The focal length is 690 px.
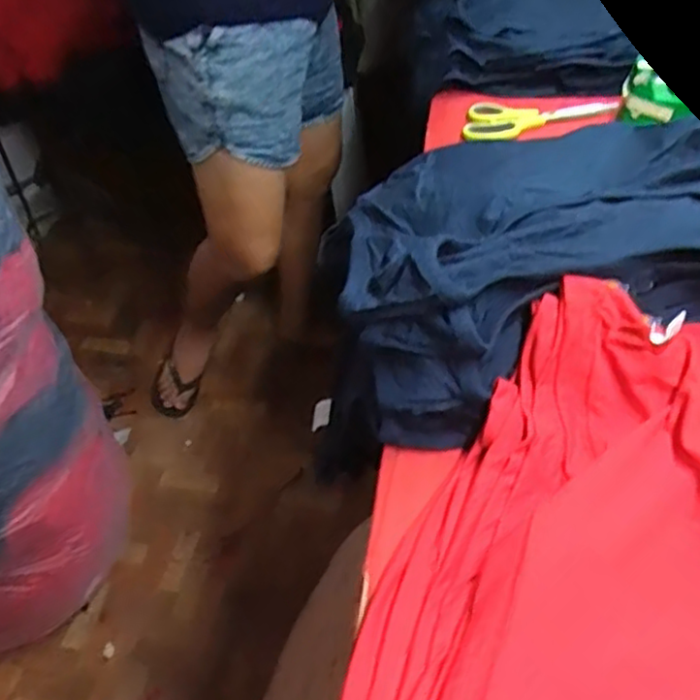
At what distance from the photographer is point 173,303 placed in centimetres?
198.3

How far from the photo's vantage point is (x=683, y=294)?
50.7 cm

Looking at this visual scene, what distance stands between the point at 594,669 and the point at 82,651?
3.924 feet

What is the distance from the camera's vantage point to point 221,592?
139.0cm

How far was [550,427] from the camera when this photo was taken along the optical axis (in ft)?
1.579

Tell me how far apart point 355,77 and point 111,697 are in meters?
1.402

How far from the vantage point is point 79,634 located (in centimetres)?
131.6

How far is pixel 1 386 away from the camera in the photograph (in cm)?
92.5

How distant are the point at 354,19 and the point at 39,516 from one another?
4.167 feet

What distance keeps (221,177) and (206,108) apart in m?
0.130

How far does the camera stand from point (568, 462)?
1.544 feet

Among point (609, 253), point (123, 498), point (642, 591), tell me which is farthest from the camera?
point (123, 498)

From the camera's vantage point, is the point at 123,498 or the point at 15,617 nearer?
the point at 15,617

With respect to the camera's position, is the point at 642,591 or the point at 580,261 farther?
the point at 580,261

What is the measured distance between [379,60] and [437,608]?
143.7 centimetres

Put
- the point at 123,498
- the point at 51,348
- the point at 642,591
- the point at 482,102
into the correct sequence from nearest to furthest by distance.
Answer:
the point at 642,591, the point at 482,102, the point at 51,348, the point at 123,498

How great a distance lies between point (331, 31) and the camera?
125.1 centimetres

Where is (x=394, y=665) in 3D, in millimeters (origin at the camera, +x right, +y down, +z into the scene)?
(26, 185, 407)

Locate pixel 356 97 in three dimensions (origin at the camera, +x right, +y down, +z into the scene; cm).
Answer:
(1.5, -60.1, 165.0)

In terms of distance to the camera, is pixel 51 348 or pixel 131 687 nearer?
pixel 51 348

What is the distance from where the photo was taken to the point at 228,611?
1.358 meters

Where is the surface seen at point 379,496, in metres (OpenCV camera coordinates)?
(0.021, 0.106, 0.498)

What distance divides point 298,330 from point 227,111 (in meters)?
0.673
